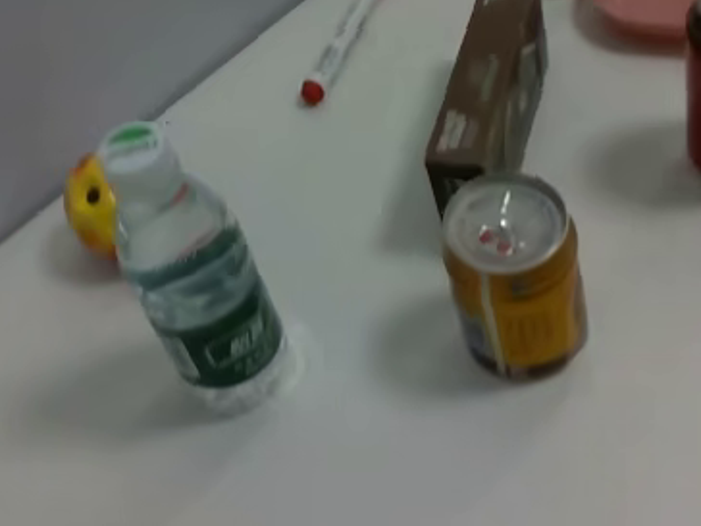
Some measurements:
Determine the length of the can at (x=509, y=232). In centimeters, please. 8.8
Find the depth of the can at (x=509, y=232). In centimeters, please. 45.4
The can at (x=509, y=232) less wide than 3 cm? no
